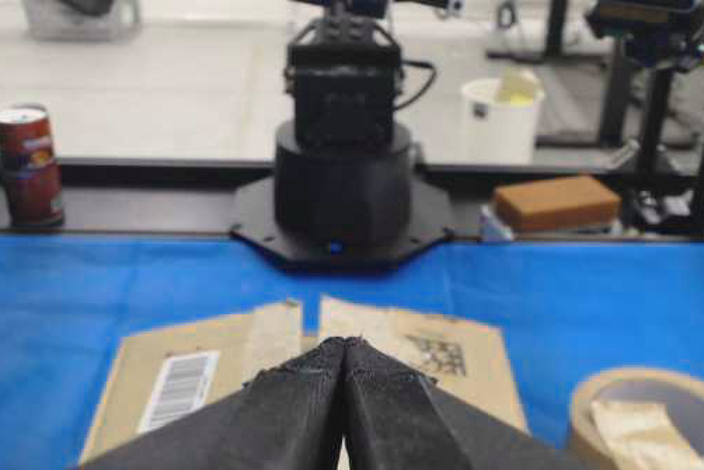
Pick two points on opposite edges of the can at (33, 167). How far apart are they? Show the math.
True size ≈ 5.1 cm
Opposite edges: (1, 173), (57, 164)
Size in pixels = √((57 − 1)² + (173 − 164)²) = 57 px
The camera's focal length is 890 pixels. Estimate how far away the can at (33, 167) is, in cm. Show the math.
Distance = focal length × true size / size in pixels = 890 × 5.1 / 57 = 79.6 cm
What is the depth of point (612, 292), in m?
0.716
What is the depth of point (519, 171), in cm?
88.0
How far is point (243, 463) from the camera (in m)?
0.079
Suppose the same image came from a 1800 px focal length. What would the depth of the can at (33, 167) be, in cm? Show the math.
Distance = focal length × true size / size in pixels = 1800 × 5.1 / 57 = 161.1 cm
